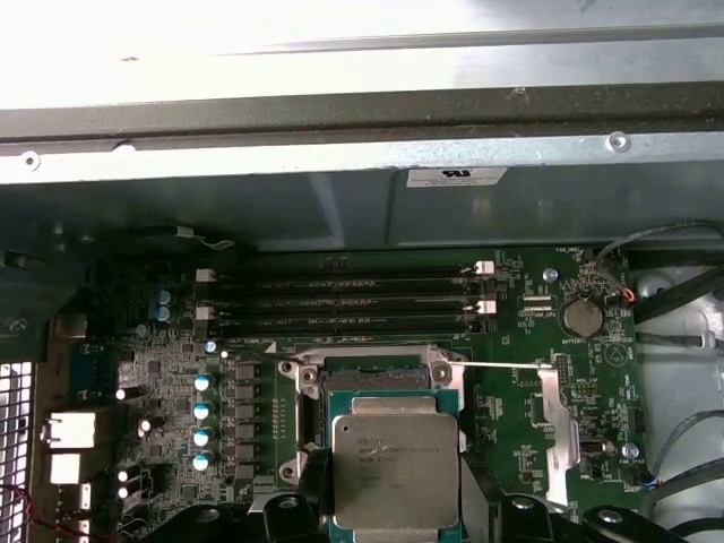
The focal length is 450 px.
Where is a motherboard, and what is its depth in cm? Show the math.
Position in the image: (260, 361)
Opposite edges: (124, 405), (641, 388)
Span in pixels = sqrt((641 - 124)^2 + (405 - 388)^2) = 517 px
Physical span: about 28.2 cm
Depth = focal length * physical span / span in pixels = 450 * 28.2 / 517 = 24.5 cm
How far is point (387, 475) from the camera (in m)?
0.150
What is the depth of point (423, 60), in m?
0.288
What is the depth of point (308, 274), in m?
0.251
